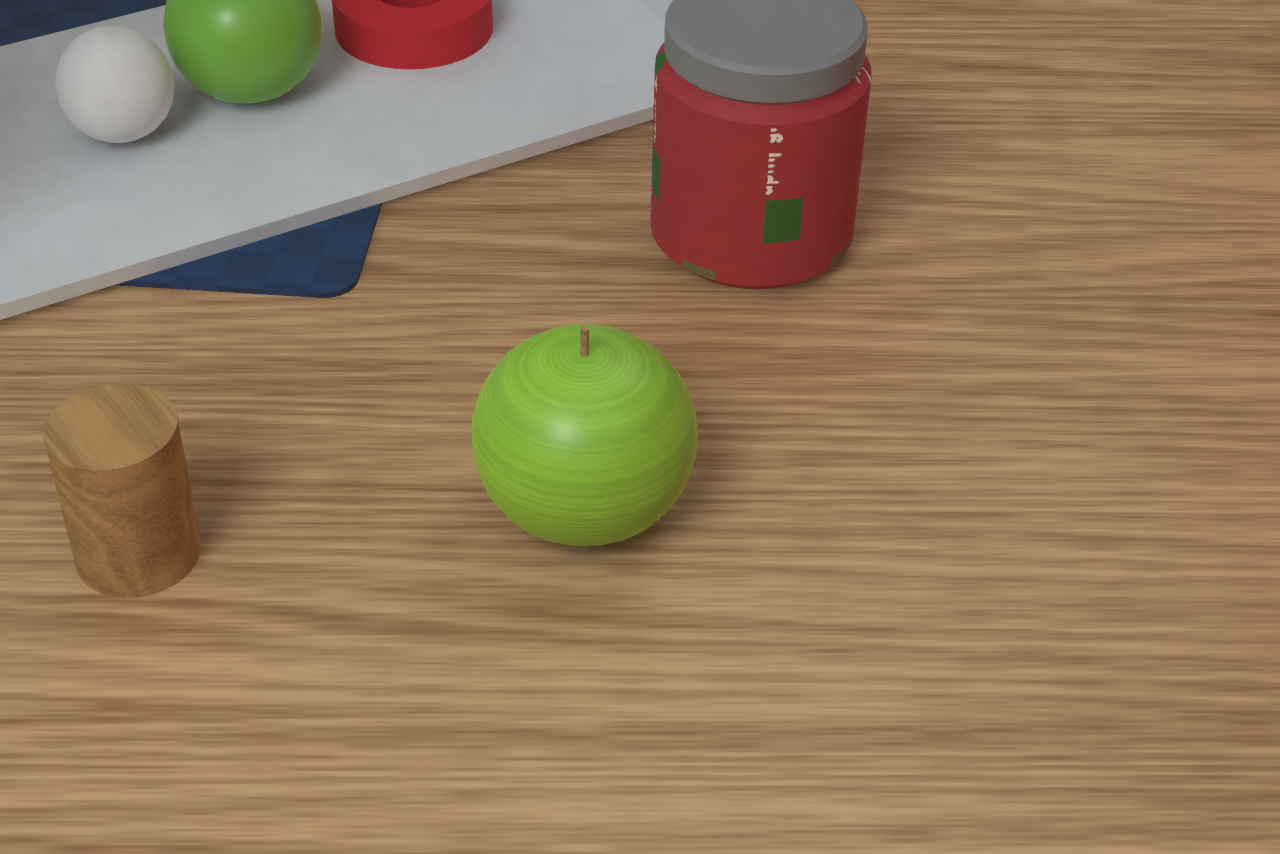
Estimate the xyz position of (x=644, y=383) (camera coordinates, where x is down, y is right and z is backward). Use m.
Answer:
(-0.013, 0.001, -0.580)

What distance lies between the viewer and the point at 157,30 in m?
0.835

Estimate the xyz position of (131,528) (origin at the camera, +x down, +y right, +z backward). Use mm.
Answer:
(31, -153, -573)

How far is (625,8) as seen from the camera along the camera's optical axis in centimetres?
85.7

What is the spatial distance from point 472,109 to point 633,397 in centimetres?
25.8

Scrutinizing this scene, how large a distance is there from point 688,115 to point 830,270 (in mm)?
92

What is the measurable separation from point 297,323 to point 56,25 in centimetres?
24.8

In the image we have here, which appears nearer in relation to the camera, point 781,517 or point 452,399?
point 781,517

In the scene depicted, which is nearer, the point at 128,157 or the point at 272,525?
the point at 272,525

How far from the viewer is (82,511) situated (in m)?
0.570

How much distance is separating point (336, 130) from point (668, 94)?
0.167 meters

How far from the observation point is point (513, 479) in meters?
0.578

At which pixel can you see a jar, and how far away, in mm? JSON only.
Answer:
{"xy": [758, 137], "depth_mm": 666}

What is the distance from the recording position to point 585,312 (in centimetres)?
70.5

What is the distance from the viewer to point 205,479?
0.633m

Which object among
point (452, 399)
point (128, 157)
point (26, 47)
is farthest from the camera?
point (26, 47)

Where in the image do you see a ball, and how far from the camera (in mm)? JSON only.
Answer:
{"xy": [114, 84], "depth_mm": 735}

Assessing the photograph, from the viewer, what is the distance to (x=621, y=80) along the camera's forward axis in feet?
2.660

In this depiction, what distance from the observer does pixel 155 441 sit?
566mm
